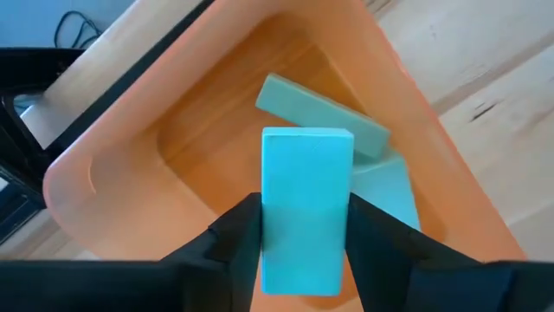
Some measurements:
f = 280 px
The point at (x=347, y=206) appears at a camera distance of 10 cm.
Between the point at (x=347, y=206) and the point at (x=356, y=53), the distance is 9 cm.
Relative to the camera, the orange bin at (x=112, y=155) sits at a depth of 13 cm.
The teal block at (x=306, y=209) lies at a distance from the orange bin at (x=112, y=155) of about 10 cm.
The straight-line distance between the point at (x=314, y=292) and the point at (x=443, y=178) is 11 cm.
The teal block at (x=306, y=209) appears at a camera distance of 9 cm.
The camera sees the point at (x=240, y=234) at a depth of 7 cm.
